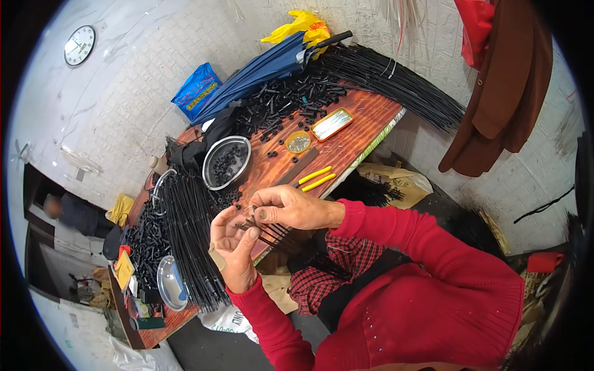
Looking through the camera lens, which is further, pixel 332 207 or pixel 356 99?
pixel 356 99

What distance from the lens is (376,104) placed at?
2.038 feet

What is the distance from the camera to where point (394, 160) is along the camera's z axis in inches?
52.07

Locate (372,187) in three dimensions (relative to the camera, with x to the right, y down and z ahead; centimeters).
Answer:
(49.4, 4.8, 123.5)

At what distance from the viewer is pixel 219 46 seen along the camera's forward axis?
1.569 meters

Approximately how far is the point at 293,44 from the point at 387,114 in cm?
50.5

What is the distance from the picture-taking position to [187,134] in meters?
1.003

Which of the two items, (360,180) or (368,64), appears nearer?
(368,64)

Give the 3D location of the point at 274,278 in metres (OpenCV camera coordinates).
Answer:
(-0.117, 0.444, 0.776)

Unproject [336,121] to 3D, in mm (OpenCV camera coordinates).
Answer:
(125, -203, 627)

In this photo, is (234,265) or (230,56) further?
(230,56)

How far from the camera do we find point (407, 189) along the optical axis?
3.831ft

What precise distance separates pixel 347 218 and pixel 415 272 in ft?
0.995

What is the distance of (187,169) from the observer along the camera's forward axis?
75.4 centimetres

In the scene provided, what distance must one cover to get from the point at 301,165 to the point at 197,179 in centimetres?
43.0

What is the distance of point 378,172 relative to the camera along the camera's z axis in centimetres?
111.5

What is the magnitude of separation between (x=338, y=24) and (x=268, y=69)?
449 millimetres

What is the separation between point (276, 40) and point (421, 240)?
3.200 ft

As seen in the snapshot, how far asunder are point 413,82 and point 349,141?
0.404m

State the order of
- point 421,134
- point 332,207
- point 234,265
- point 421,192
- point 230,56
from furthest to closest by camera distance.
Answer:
point 230,56 → point 421,192 → point 421,134 → point 332,207 → point 234,265

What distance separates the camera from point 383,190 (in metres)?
1.249

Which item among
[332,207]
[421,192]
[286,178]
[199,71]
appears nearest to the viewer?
[332,207]

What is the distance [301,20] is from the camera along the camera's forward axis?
65.8 cm
